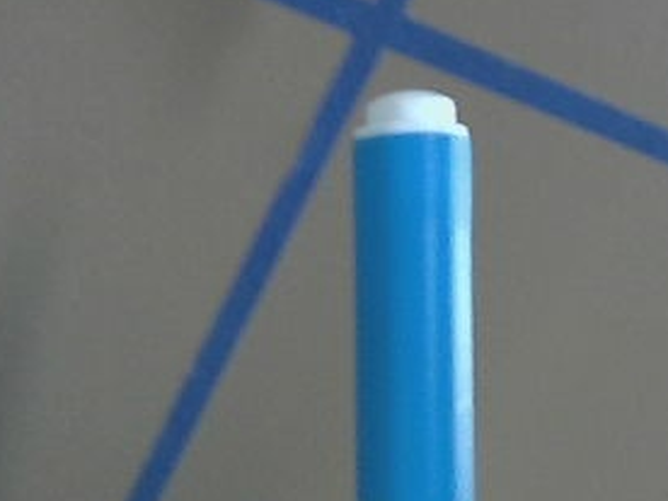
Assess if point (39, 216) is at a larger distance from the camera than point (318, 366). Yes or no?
no
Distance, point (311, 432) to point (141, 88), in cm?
My estimate is 12.4cm.
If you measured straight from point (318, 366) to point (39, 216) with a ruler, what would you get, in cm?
9.9cm or so.
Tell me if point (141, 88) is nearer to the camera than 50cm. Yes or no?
yes
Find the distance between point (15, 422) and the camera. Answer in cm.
Somewhere near 29.4cm.
